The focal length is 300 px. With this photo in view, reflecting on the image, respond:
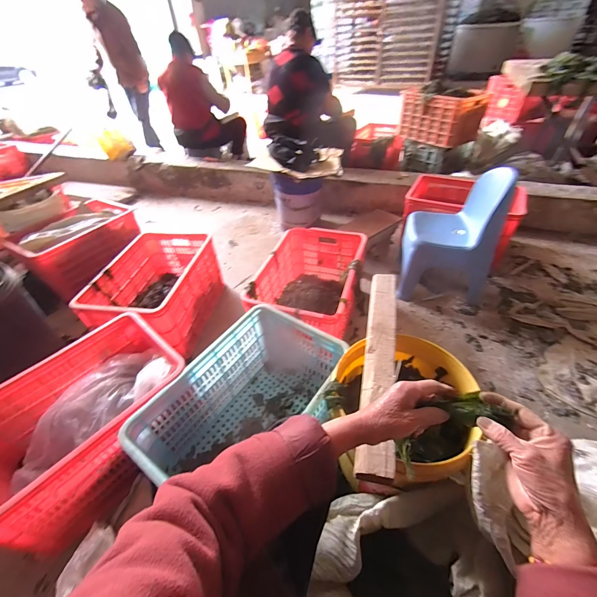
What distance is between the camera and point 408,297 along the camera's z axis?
56.77 inches

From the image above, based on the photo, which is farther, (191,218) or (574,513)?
(191,218)

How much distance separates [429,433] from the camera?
0.647 m

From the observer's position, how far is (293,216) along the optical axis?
1.919m

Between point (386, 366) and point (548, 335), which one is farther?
point (548, 335)

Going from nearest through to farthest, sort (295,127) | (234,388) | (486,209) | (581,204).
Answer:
(234,388)
(486,209)
(581,204)
(295,127)

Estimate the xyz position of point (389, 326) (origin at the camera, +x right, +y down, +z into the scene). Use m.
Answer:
(0.222, 0.069, 0.722)

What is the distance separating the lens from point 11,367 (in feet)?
4.096

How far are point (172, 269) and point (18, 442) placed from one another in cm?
95.8

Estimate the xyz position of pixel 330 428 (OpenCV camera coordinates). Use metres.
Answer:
(0.043, 0.172, 0.392)

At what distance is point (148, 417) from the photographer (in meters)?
0.767

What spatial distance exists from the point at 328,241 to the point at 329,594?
3.848ft

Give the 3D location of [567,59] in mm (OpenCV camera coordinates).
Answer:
(1561, -1385, 1717)

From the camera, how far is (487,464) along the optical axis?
508mm

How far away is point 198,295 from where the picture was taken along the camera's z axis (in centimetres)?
131.1

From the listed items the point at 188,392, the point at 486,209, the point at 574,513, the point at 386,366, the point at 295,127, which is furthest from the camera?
the point at 295,127

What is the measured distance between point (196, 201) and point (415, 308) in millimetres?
2127

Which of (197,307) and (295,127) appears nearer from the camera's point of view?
(197,307)

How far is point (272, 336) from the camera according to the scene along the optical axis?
1125mm

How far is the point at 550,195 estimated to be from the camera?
177.4 centimetres

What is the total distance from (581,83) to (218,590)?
2.510 meters

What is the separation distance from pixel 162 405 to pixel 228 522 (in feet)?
1.839

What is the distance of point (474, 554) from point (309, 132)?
8.356 feet
